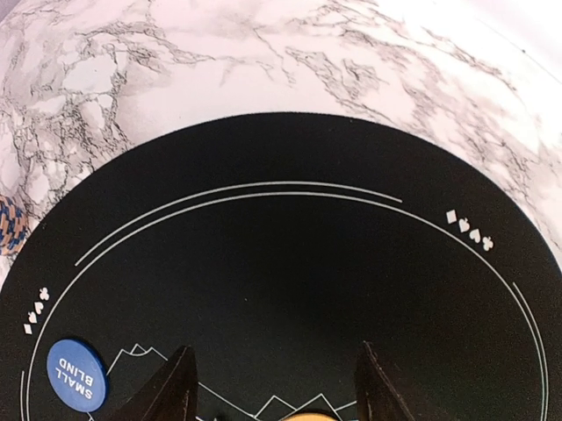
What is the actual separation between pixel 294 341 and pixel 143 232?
104mm

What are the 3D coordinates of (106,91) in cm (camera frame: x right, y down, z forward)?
(-12.5, -8.8, 19.2)

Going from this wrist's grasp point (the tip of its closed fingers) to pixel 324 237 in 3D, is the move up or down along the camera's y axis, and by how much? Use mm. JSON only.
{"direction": "up", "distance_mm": 36}

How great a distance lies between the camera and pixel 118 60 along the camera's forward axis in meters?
0.199

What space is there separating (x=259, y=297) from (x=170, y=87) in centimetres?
15.0

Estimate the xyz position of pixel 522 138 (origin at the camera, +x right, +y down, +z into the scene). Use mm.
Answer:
(198, -56, 179)

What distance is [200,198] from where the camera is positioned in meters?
0.169

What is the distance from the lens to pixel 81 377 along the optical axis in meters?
0.140

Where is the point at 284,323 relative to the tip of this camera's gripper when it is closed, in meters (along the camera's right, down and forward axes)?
(0.004, 0.009, 0.059)

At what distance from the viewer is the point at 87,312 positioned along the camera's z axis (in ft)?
0.504

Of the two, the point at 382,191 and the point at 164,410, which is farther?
the point at 382,191

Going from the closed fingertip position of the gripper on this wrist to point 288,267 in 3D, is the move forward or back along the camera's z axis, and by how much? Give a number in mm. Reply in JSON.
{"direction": "forward", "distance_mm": 65}

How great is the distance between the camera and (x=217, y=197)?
0.169 metres

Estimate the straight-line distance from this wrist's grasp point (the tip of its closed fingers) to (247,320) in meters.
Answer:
0.062

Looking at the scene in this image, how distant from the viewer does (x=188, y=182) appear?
0.171m

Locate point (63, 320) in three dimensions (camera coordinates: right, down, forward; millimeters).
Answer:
(-134, 72, 152)

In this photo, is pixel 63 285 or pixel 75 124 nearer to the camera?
pixel 63 285

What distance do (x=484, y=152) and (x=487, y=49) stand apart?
11.6 centimetres

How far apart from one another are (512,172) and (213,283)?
218mm

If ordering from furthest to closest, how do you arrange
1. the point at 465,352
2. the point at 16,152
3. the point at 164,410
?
the point at 16,152
the point at 465,352
the point at 164,410

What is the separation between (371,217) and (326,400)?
0.347ft

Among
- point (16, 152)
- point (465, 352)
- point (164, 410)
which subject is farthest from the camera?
point (16, 152)

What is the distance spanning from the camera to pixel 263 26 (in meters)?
0.202

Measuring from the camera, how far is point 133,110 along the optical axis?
0.187m

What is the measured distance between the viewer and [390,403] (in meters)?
0.062

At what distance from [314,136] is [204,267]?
0.099 m

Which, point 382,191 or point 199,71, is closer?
point 382,191
